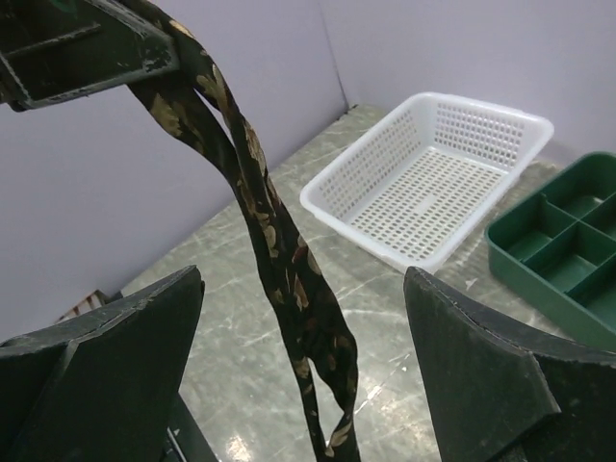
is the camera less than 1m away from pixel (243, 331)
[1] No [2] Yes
2
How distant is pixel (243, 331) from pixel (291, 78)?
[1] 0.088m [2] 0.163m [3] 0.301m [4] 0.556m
4
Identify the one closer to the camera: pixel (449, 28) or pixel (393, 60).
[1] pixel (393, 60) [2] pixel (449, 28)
2
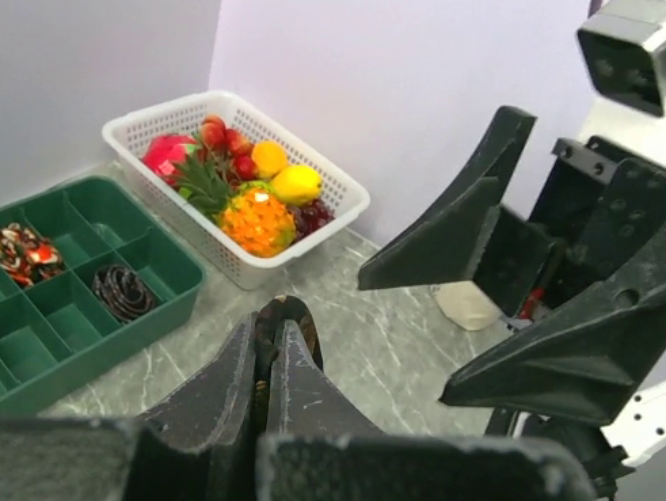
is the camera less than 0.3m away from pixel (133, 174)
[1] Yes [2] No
2
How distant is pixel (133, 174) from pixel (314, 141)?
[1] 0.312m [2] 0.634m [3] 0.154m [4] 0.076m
1
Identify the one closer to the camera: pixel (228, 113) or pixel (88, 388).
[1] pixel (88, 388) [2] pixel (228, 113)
1
